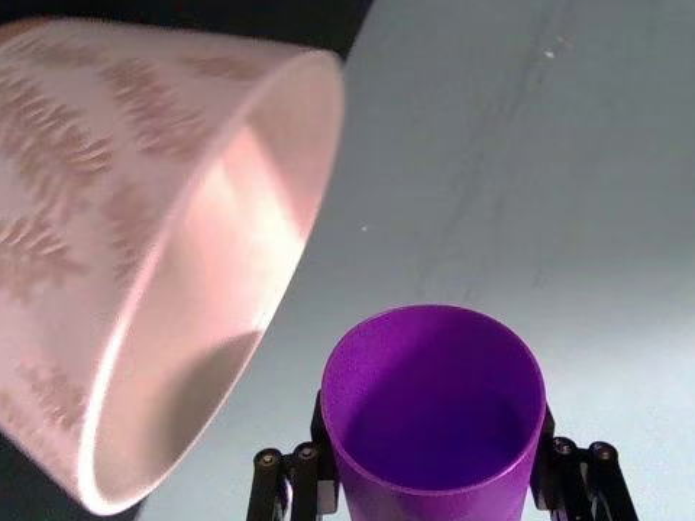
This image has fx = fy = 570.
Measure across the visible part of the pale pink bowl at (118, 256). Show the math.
Actual size ≈ 11.8 cm
Edge pixels: (89, 510), (143, 27)
Apparent size = sqrt((143 - 89)^2 + (510 - 27)^2) = 486 px
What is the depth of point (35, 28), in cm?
15.1
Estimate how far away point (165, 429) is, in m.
0.181
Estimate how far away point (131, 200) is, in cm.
10.9
